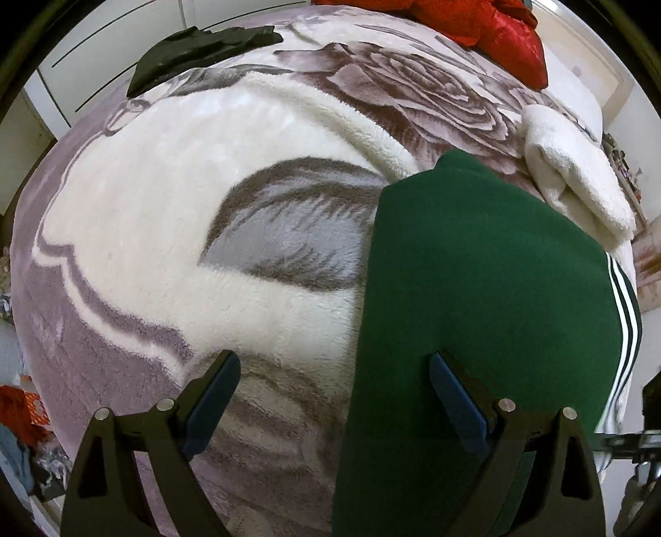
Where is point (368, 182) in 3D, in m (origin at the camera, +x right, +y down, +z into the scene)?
(0.035, -0.088, 0.220)

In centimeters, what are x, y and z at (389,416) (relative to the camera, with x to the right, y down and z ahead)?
(2.9, 6.7, 11.0)

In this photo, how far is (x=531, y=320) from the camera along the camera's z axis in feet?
0.353

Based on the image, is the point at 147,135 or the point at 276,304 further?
the point at 147,135

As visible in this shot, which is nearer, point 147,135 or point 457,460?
point 457,460

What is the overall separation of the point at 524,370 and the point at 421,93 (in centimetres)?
39.3

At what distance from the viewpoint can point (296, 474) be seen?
0.143 meters

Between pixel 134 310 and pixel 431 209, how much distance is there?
231mm

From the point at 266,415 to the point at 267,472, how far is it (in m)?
0.047

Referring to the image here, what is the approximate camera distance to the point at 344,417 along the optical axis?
0.525 ft

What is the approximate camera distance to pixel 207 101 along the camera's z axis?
0.797ft

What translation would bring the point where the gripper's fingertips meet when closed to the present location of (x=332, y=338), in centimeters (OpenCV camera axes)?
(0.1, 0.7, 4.5)

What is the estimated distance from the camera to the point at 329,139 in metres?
0.230

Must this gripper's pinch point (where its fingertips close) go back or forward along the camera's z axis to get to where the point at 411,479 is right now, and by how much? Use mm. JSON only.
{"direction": "back", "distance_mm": 38}

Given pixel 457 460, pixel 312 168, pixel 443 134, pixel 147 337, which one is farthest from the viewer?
pixel 443 134

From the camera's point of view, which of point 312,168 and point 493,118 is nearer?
point 312,168

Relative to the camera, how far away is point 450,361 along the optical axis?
3.91 inches

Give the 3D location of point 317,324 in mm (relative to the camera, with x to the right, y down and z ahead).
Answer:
(-9, 32, 177)

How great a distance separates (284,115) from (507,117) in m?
0.469

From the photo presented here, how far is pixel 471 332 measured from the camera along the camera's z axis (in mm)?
115

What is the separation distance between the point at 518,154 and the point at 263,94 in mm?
398

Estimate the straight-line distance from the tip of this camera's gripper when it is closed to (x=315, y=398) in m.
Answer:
0.057

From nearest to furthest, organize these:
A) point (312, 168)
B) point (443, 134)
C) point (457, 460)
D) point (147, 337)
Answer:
point (457, 460), point (147, 337), point (312, 168), point (443, 134)

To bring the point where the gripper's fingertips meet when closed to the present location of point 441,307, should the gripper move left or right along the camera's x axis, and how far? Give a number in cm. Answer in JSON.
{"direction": "right", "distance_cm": 5.8}

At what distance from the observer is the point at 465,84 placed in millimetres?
369

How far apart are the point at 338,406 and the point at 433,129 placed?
0.326 m

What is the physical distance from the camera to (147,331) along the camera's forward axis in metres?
0.156
